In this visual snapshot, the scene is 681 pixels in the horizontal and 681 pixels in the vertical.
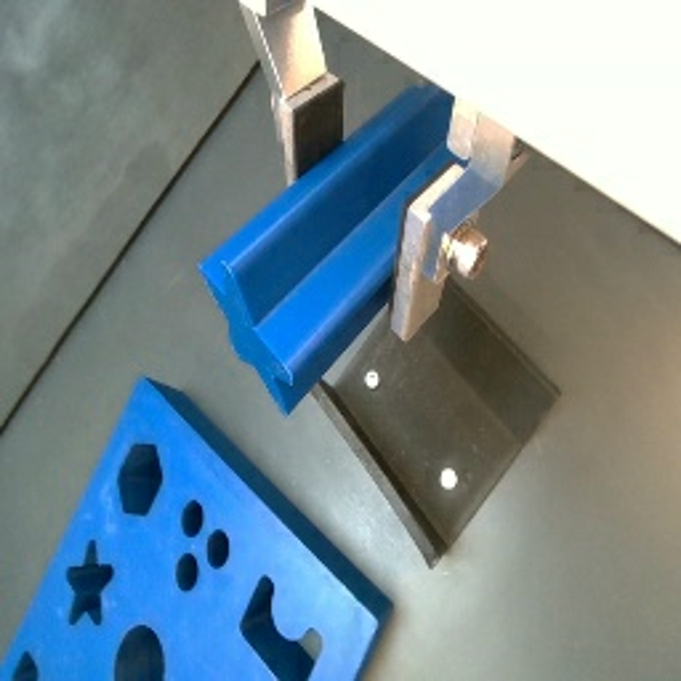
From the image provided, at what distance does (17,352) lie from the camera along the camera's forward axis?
0.426 m

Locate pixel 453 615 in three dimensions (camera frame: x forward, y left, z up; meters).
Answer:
(0.270, -0.079, -0.133)

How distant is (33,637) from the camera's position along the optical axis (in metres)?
0.314

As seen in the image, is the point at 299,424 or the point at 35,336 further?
the point at 35,336

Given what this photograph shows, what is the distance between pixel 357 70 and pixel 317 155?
0.281m

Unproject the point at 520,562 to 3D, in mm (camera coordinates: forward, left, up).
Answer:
(264, -120, -105)

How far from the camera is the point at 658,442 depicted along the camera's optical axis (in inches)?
9.98

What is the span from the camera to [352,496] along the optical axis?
1.011 ft

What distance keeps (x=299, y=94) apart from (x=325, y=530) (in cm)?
23.8

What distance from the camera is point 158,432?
31.6 cm

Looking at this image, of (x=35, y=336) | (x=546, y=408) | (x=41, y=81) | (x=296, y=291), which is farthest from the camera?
(x=35, y=336)

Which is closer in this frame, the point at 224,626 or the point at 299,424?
the point at 224,626

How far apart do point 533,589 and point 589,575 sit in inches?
1.29

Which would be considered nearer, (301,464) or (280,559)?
(280,559)

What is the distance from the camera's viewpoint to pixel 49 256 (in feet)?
1.358

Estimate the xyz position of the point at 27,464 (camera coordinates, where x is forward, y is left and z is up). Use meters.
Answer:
(0.421, 0.311, -0.093)

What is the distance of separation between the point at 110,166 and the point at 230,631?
0.344m

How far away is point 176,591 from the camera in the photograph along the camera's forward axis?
0.283 m

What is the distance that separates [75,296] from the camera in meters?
0.430

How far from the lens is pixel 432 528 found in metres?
0.265

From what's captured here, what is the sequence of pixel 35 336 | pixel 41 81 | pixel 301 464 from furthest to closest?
pixel 35 336 → pixel 41 81 → pixel 301 464
